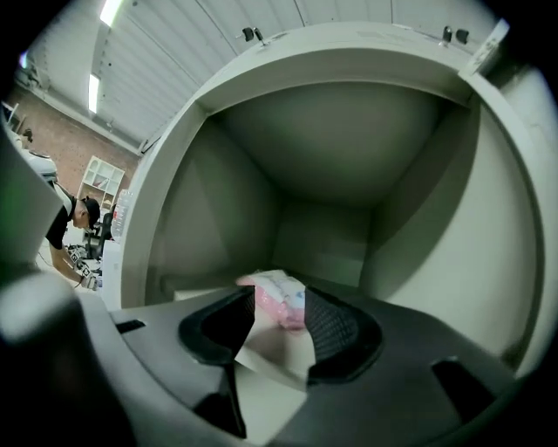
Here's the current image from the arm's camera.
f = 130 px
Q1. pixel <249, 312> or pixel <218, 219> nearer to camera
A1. Pixel <249, 312>

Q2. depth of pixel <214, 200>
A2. Approximately 0.195 meters

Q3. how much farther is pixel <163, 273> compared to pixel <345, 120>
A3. Approximately 0.023 meters

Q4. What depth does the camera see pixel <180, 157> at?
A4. Approximately 0.109 meters

